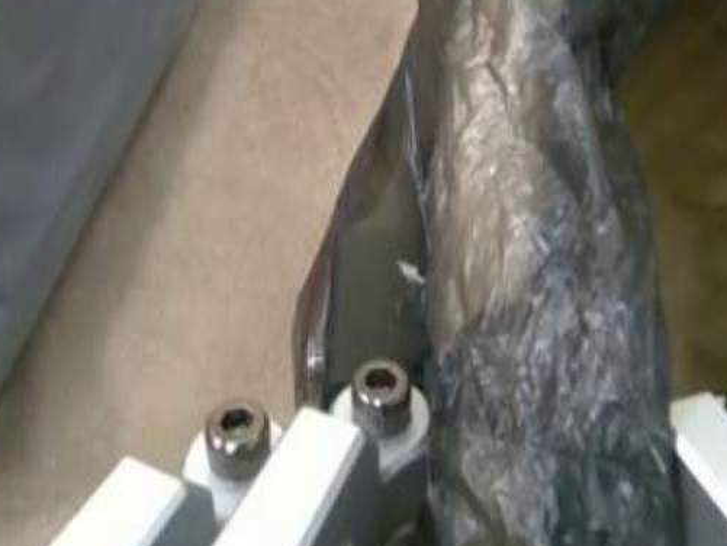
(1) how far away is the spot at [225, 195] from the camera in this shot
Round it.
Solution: about 0.72 meters
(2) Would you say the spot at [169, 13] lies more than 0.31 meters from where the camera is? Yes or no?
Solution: yes
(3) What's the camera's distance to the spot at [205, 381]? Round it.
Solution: about 0.61 meters
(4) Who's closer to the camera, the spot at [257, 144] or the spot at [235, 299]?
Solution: the spot at [235, 299]
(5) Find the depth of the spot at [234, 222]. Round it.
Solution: about 0.70 meters
